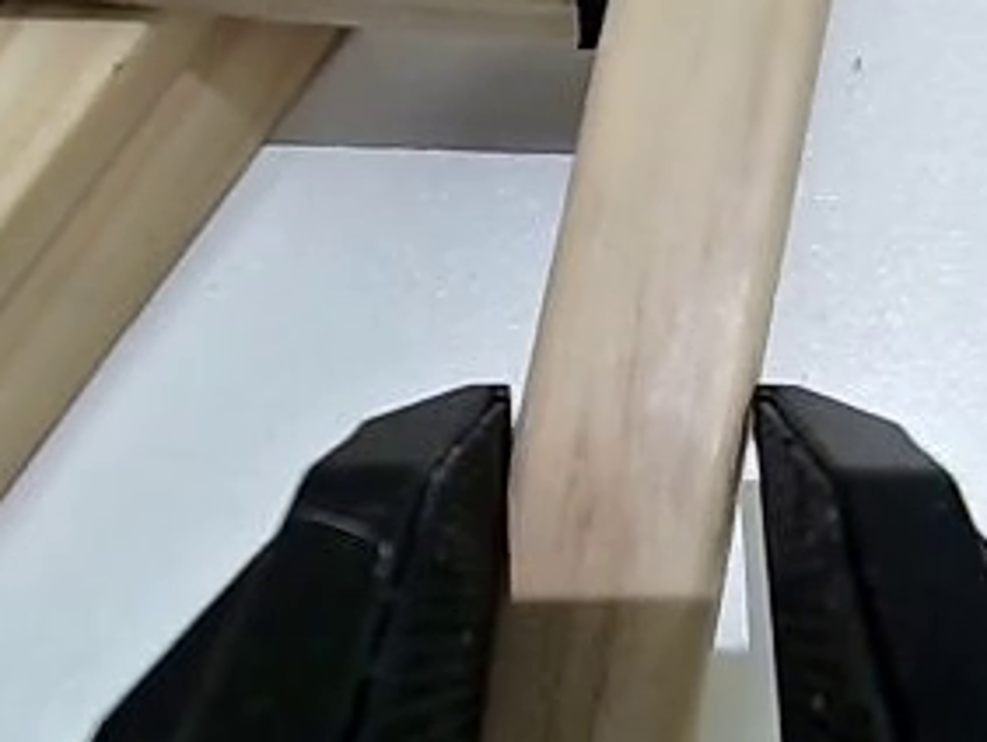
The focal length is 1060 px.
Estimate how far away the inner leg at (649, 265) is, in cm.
9.5
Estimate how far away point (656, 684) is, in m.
0.09
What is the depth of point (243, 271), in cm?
13.6
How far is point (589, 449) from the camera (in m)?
0.09
